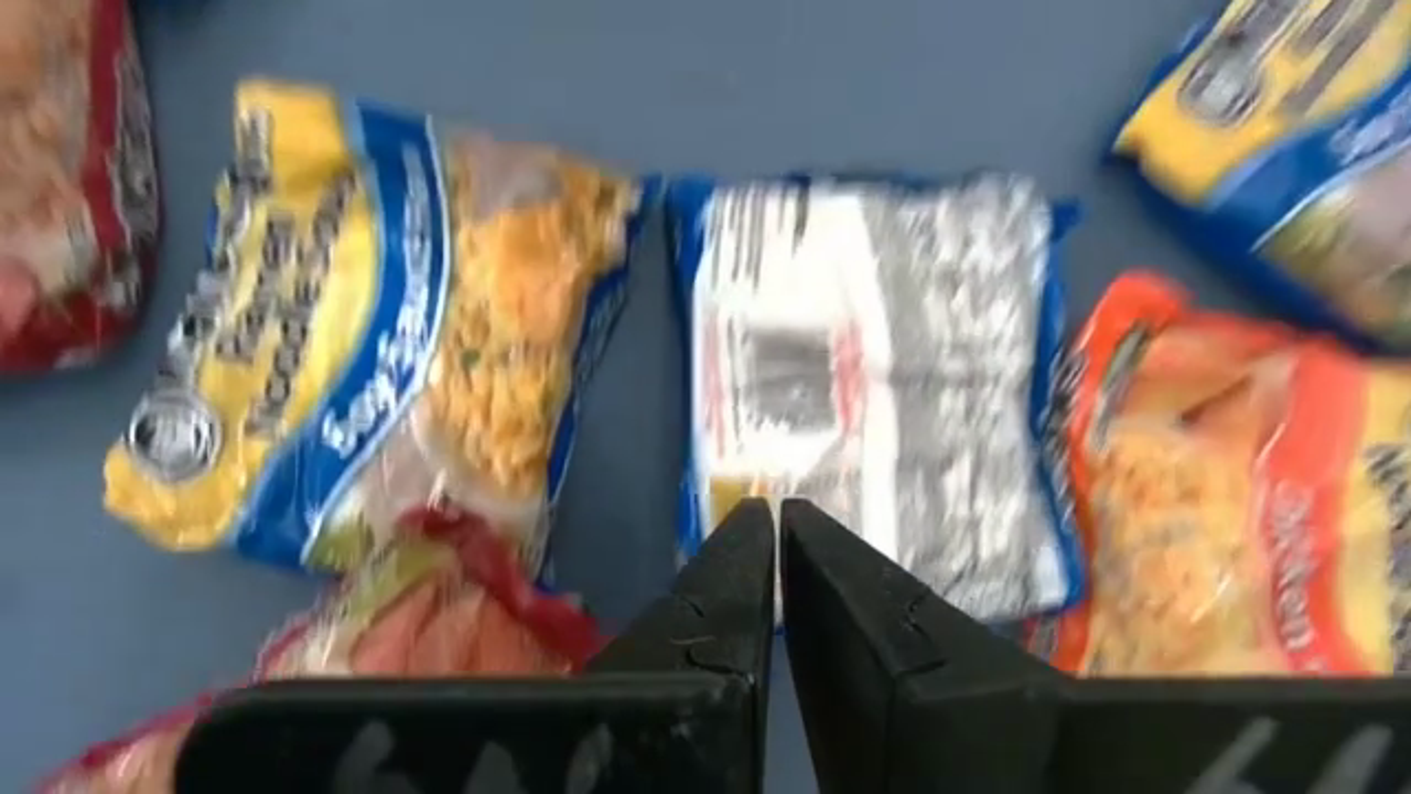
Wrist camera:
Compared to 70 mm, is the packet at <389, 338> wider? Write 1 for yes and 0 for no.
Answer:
1
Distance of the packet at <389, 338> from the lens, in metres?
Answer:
about 0.168 m
